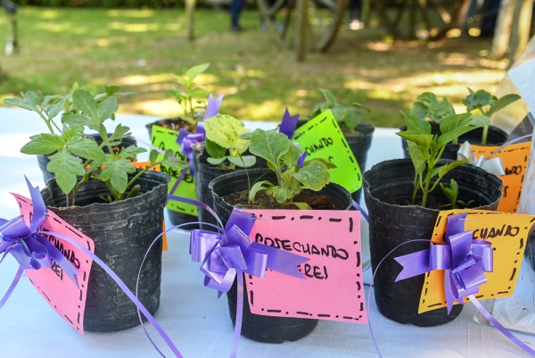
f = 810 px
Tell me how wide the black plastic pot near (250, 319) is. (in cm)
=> 10.5 centimetres.
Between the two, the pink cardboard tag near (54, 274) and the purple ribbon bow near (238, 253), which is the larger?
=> The pink cardboard tag.
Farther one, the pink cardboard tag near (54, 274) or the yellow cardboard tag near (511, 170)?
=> The yellow cardboard tag.
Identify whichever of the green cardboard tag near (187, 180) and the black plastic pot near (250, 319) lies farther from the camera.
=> The green cardboard tag.
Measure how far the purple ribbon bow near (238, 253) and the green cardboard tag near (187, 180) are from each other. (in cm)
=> 25.2 centimetres.
